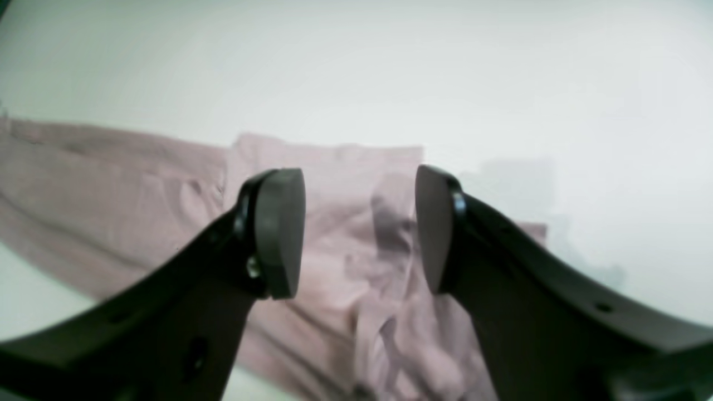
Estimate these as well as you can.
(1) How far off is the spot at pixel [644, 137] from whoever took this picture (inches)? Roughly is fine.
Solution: It's roughly 9 in from the lens.
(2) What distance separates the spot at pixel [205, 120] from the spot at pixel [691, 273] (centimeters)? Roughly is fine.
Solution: Close to 40 cm.
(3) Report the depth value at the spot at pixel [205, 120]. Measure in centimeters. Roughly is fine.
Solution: 28 cm or so.
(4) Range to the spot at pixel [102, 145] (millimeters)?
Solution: The camera is 293 mm from the spot at pixel [102, 145].
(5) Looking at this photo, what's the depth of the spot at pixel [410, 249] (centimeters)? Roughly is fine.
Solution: Depth: 23 cm.
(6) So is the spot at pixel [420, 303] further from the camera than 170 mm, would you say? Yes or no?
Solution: yes
